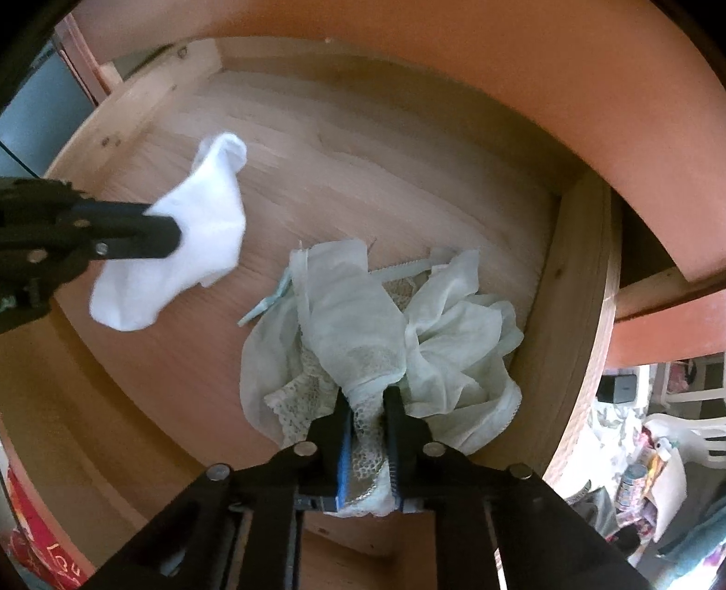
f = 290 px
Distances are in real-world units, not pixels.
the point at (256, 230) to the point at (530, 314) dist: 16.3 cm
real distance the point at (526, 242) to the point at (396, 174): 9.0 cm
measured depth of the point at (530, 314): 14.6 cm
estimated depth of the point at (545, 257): 15.4 cm
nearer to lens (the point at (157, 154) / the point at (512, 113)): The point at (512, 113)
